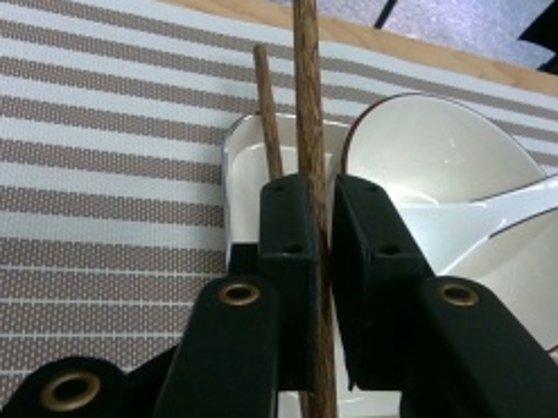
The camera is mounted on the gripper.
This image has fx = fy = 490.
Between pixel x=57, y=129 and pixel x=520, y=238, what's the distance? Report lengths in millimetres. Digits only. 216
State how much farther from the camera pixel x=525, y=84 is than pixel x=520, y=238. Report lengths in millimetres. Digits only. 157
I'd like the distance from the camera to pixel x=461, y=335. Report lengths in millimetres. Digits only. 64
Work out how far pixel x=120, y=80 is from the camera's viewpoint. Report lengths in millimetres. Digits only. 241
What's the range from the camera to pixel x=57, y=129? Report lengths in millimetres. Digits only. 216
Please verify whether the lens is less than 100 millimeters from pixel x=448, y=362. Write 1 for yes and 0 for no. 1
